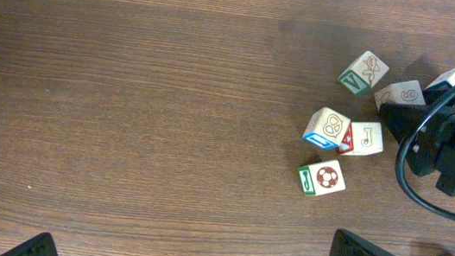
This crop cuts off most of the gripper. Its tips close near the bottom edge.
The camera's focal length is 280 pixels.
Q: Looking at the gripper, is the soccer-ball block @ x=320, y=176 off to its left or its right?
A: right
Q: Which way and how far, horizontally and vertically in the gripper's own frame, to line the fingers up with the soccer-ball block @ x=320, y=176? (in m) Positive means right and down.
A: [0.123, 0.073]
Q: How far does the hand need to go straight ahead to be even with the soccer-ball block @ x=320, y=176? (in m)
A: 0.163
